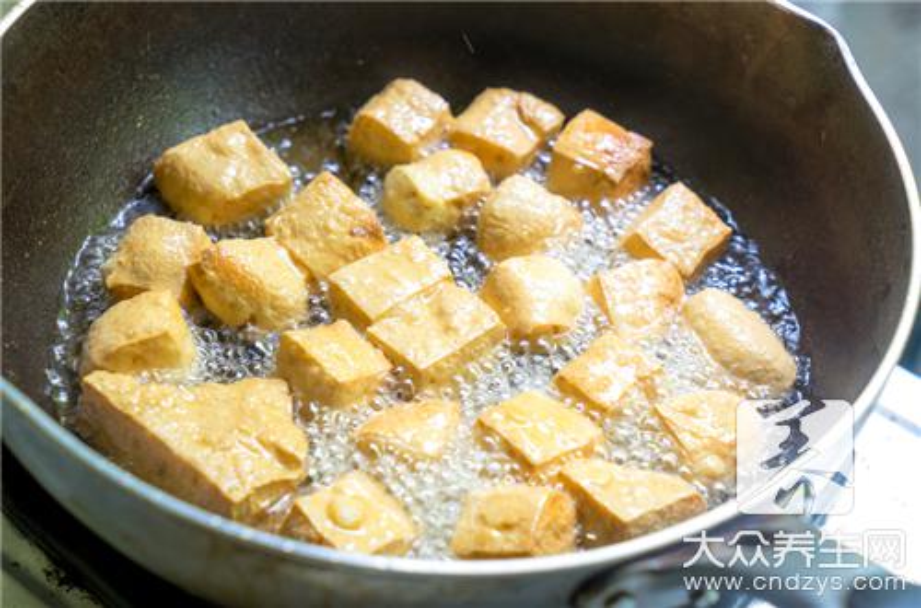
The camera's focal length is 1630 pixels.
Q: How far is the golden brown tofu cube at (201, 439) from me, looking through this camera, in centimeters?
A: approximately 41.7 centimeters
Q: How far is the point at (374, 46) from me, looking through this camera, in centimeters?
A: approximately 55.1 centimeters
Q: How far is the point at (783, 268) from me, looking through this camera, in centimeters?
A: approximately 51.6 centimeters
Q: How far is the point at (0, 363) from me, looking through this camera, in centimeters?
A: approximately 45.0 centimeters
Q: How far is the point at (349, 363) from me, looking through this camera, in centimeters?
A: approximately 44.7 centimeters
